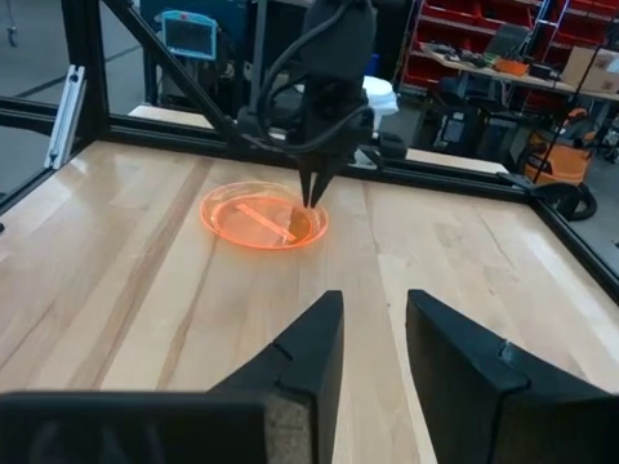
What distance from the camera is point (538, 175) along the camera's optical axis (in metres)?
2.623

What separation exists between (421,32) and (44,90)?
2895mm

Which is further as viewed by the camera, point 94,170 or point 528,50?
point 528,50

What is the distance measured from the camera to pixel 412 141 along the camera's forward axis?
308.6 centimetres

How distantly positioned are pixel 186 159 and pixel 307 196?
249mm

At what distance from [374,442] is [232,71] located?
8.538 ft

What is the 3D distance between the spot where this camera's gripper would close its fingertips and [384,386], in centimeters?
26.0

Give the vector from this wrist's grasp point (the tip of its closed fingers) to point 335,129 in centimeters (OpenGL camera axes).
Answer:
(0.9, 11.5, -28.1)

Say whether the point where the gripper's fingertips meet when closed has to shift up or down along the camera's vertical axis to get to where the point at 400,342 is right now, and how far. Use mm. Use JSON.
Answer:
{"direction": "down", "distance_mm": 84}

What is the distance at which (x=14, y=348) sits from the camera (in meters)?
0.322

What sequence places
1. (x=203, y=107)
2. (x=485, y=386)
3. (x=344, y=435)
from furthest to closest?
(x=203, y=107), (x=344, y=435), (x=485, y=386)

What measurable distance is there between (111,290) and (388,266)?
28.9cm

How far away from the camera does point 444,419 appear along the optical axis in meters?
0.078

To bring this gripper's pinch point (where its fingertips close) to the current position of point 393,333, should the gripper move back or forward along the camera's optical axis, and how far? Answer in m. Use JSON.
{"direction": "forward", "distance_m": 0.285}

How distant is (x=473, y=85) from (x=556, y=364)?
308.7 cm

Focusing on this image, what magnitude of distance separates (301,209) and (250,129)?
0.166m

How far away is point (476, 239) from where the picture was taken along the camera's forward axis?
0.569 metres

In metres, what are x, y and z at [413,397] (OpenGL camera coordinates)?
(0.085, -0.136, -0.336)

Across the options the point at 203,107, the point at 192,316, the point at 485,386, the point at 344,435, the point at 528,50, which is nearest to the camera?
the point at 485,386

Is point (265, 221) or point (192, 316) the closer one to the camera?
point (192, 316)

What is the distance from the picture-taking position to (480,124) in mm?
2711

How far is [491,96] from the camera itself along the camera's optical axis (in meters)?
3.074

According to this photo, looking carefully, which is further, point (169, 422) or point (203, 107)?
point (203, 107)

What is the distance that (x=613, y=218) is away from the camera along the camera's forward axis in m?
2.774

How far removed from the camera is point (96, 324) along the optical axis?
35.3 cm

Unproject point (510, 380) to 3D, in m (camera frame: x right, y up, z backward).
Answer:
(0.029, -0.022, -0.059)

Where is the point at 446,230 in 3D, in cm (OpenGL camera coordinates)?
(19.4, 0.3, -58.0)
